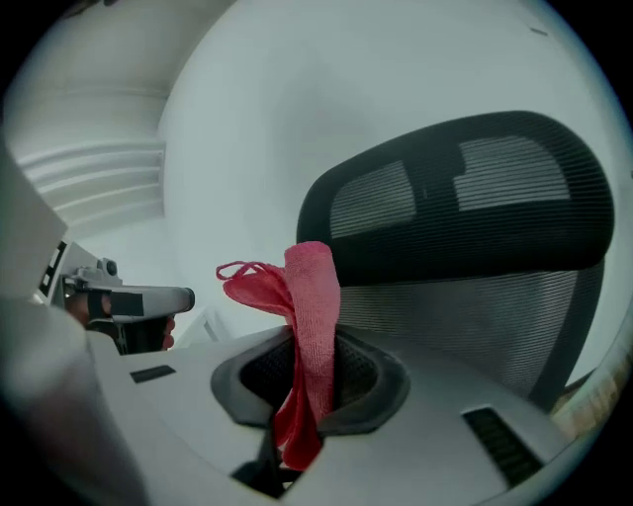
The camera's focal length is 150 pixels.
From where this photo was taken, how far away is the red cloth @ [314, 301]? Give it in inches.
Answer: 3.3 in
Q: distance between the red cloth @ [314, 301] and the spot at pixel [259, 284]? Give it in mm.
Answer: 52 mm
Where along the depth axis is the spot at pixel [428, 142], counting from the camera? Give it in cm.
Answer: 11.6 cm
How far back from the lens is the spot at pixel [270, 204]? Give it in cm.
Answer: 38.5 cm
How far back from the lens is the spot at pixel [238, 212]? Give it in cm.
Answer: 45.8 cm
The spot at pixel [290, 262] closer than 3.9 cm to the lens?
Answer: no
